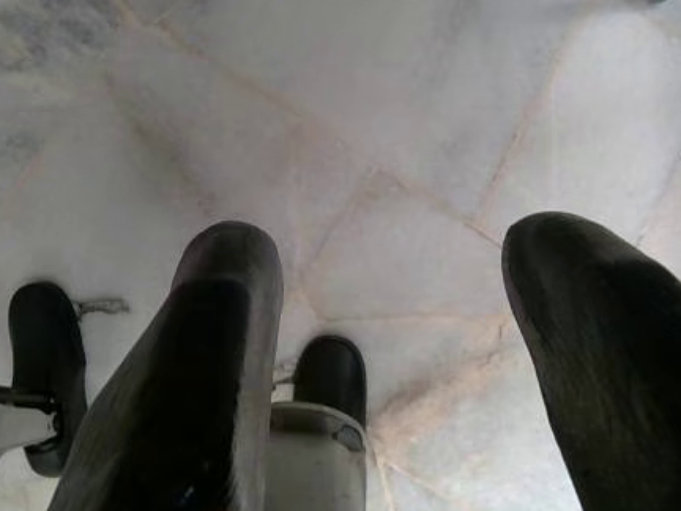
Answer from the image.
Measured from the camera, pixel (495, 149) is 62.1 centimetres away.
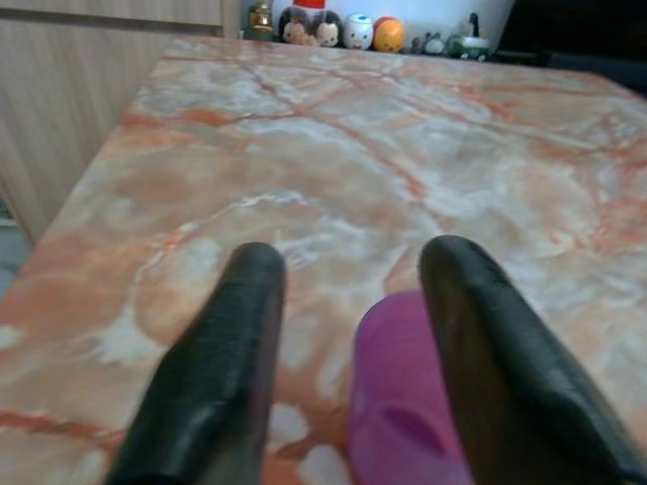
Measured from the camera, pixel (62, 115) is 88.8 centimetres away.
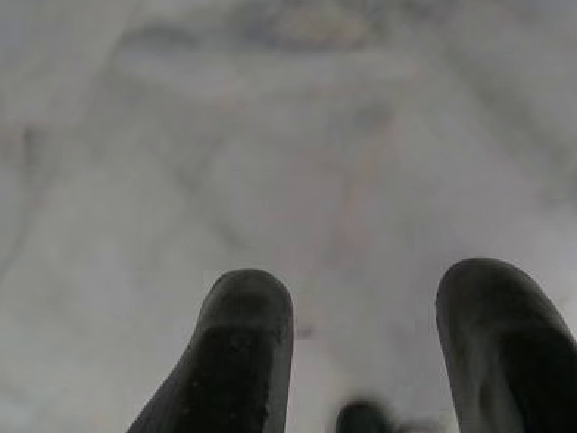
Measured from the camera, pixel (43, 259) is 66.3 centimetres away.
